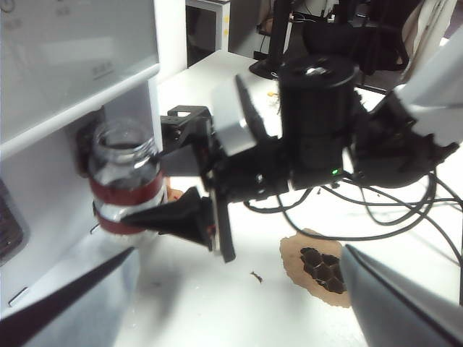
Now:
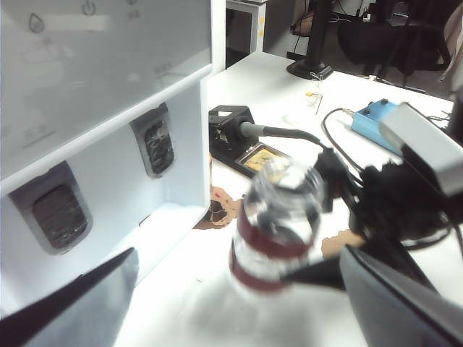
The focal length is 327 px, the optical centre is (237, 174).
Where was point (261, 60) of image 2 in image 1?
[223, 59]
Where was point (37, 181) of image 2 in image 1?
out of view
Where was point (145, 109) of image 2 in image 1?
[82, 112]
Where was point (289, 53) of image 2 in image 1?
[255, 52]
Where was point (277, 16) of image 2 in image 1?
[242, 16]
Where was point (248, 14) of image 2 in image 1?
[212, 13]
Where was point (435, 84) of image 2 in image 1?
[395, 84]
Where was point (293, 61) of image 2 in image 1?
[255, 61]
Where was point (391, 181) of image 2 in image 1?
moved
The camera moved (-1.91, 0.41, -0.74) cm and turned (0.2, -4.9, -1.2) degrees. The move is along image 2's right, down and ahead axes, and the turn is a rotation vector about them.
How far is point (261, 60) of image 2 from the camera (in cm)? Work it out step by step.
Same point in image 1: (223, 59)
Lens distortion: small
Corrected for the turn = (223, 59) rotated by (-0.2, 4.9, 1.2) degrees = (253, 60)
Parallax in x = 253 - 261 = -8 px, too small to triangulate
Depth by eye ≈ 84.7 cm
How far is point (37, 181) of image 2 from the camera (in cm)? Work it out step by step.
Same point in image 1: out of view, so can't triangulate
Depth by eye ≈ 22.9 cm
